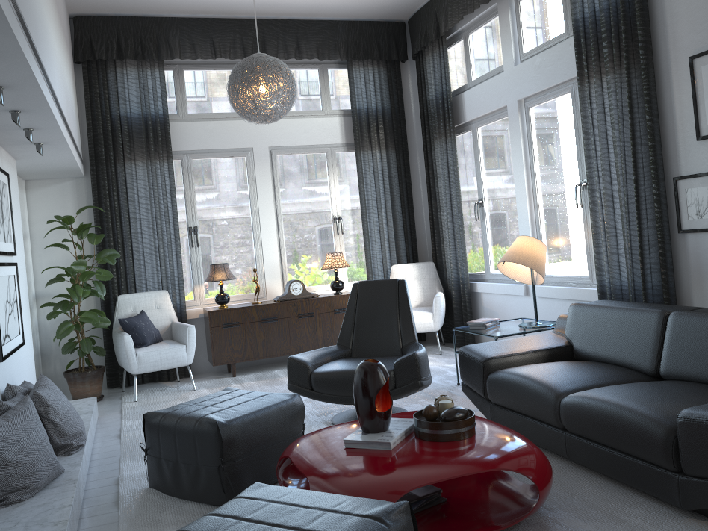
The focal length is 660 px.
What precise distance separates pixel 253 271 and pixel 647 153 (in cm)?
345

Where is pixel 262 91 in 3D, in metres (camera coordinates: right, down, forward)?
(-0.65, -1.23, 4.62)

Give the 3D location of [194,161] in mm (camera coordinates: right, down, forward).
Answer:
(-1503, -979, 6190)

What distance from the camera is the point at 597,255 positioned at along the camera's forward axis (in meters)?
4.38

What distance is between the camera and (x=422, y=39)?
6285mm

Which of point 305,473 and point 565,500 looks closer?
point 305,473

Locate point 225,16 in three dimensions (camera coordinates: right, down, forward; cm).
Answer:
(-121, -233, 612)

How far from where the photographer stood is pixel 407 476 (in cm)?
226

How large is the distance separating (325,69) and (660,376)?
458cm

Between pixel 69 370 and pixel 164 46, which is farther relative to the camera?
pixel 164 46

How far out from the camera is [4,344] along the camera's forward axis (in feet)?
11.7

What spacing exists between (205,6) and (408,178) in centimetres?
256

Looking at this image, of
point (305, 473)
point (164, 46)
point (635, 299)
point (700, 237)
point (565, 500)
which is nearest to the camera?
point (305, 473)

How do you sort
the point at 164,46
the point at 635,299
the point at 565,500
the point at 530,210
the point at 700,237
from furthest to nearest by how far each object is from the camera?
the point at 164,46
the point at 530,210
the point at 635,299
the point at 700,237
the point at 565,500

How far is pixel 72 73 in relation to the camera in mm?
5390

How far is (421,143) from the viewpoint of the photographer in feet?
22.7

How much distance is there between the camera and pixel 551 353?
368cm

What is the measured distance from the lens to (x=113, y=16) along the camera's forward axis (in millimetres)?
5766

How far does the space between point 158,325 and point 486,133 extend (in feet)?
11.0

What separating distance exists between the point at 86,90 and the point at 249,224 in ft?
6.14

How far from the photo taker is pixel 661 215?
12.7 ft

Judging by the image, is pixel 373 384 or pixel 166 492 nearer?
pixel 373 384

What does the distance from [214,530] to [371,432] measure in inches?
37.9
